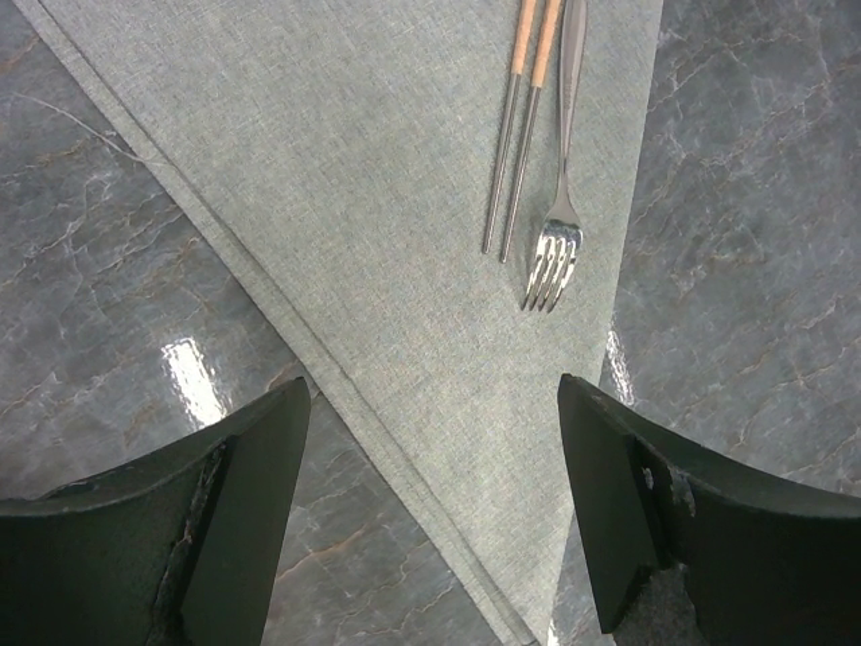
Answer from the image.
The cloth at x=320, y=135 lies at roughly 0.275 m from the camera.
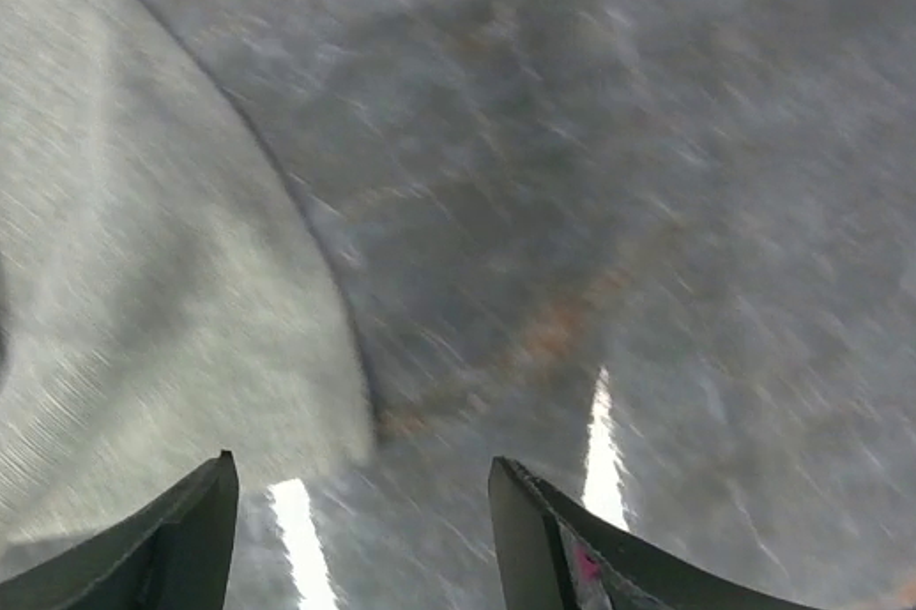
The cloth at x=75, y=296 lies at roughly 0.162 m from the camera.
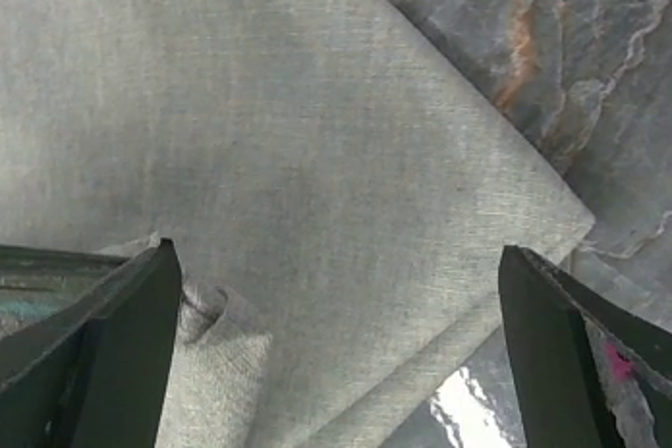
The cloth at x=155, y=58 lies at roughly 0.312 m from the camera.
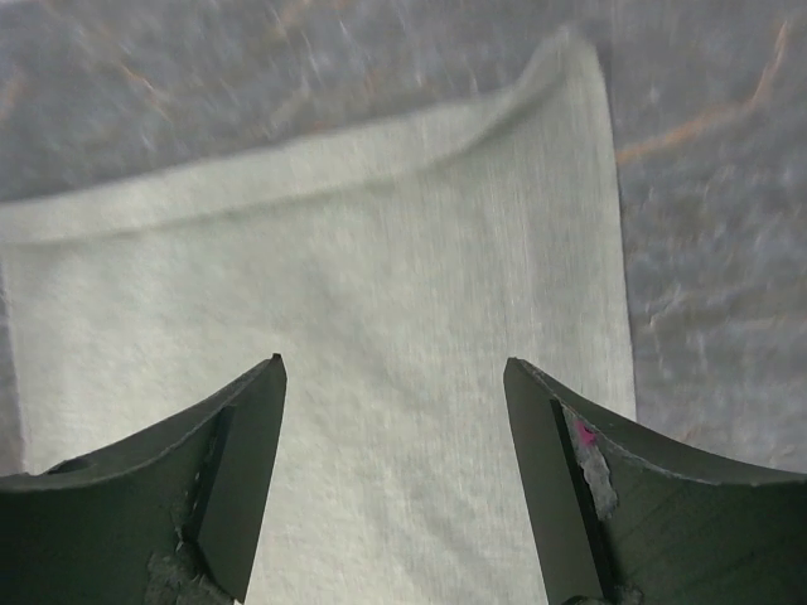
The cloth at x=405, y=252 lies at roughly 0.316 m from the camera.
